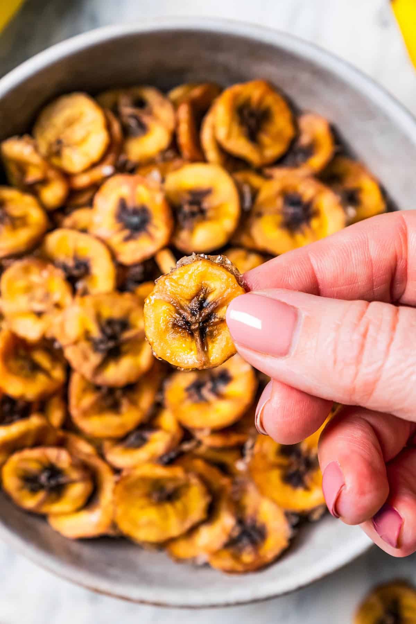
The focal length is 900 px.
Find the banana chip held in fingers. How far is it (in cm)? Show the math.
Location: (192, 312)
Edges: (178, 367), (210, 256)
Size in pixels = √((210 - 178)² + (367 - 256)²) = 116 px
Actual size ≈ 2.5 cm
Depth = focal length · actual size / size in pixels = 900 · 2.5 / 116 = 19.4 cm
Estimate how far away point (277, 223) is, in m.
0.285
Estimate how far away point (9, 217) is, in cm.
27.7
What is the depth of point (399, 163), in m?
0.278
